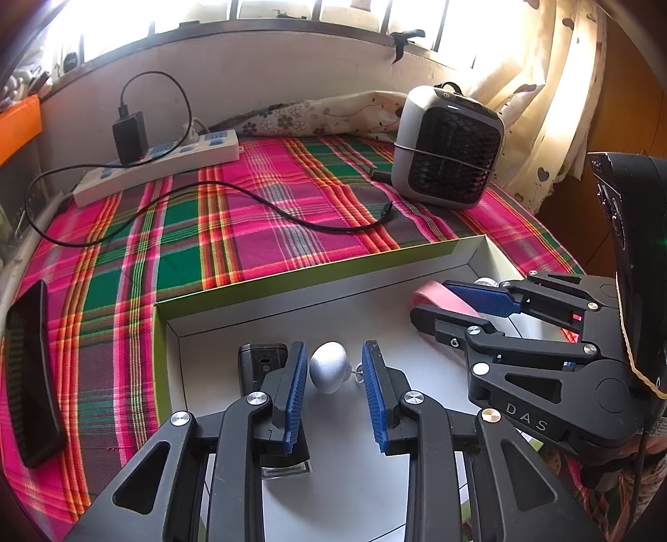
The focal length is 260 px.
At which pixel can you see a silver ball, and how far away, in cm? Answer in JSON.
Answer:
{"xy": [328, 366], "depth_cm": 10.3}

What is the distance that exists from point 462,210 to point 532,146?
0.523 metres

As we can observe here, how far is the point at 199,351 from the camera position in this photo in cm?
13.1

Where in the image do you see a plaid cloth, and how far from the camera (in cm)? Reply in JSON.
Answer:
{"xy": [233, 234], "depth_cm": 19.7}

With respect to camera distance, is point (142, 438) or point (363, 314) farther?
point (363, 314)

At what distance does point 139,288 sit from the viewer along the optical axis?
5.98 inches

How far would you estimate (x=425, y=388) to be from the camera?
13.5 cm

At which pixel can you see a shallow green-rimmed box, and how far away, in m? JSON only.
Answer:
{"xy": [299, 279], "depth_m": 0.140}

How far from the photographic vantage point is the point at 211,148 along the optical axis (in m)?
0.267

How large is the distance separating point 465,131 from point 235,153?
0.902 ft

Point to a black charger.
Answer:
[130,137]

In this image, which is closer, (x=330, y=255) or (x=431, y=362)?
(x=431, y=362)

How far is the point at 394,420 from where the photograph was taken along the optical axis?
72 millimetres

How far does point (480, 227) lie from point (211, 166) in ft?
1.127

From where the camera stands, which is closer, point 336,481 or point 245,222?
point 336,481

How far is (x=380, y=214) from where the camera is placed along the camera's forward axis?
246 millimetres

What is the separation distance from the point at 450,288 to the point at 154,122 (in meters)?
0.477

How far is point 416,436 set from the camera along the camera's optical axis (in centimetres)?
6.5

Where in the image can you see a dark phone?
[31,376]

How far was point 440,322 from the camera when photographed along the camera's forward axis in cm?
13.8

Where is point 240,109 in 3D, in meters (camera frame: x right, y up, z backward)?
(-0.157, 0.295, -0.340)

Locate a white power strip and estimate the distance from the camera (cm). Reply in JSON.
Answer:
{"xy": [161, 162], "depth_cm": 24.5}

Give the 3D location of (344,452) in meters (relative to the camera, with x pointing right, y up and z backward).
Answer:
(0.006, -0.084, -0.108)
